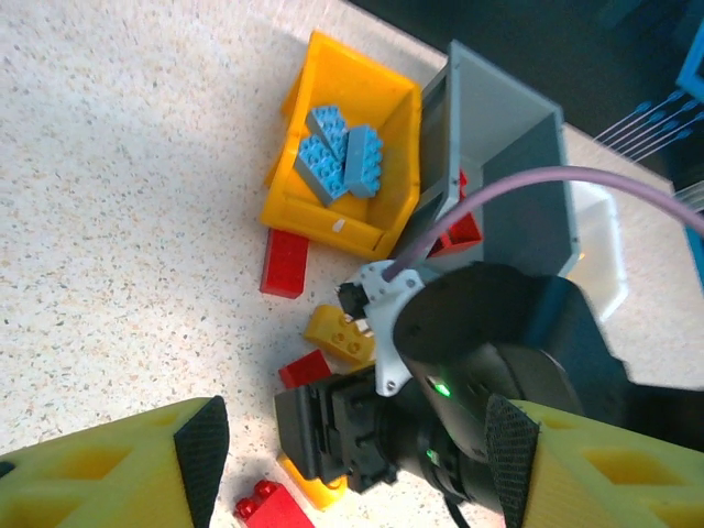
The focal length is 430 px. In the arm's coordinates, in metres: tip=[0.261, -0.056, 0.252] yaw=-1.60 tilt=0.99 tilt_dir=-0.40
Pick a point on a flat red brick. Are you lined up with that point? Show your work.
Flat red brick: at (284, 264)
Where the gripper would land if lowered vertically: (184, 442)
Gap right in the picture ≈ 0.053 m
Gap up in the picture ≈ 0.137 m
Picture right, in the arm's axes = (cos(yaw), sin(yaw)) = (cos(-1.60), sin(-1.60)) = (-0.029, -1.000)
Picture up, in the arm's axes = (-sin(yaw), cos(yaw)) = (1.000, -0.029)
Move = gap right × picture right + gap up × picture up = 0.053 × (-0.029, -1.000) + 0.137 × (1.000, -0.029) = (0.135, -0.057) m
Target = tip + move = (0.261, -0.056) + (0.135, -0.057) = (0.396, -0.113) m
Distance to move = √(0.135² + (-0.057)²) = 0.147 m
Lined up (within 0.02 m)? 0.147 ≥ 0.02, so no
